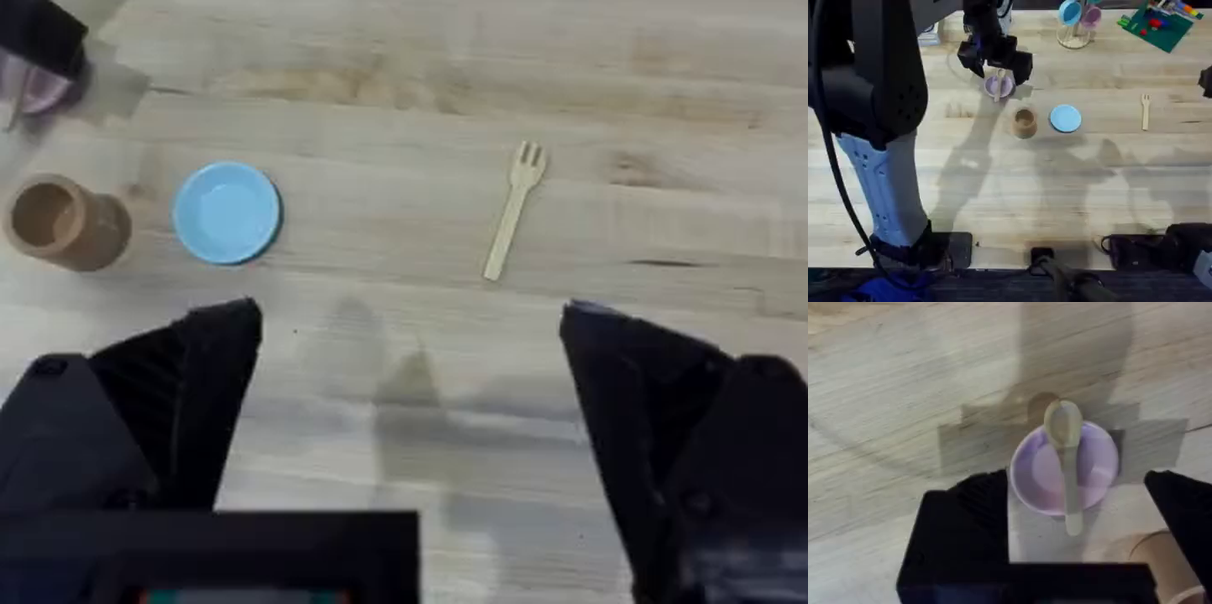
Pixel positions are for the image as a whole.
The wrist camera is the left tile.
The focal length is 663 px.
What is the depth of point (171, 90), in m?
0.52
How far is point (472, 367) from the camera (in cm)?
47.8
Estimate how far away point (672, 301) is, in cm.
48.4
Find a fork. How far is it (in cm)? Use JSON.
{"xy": [512, 211], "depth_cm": 49.3}
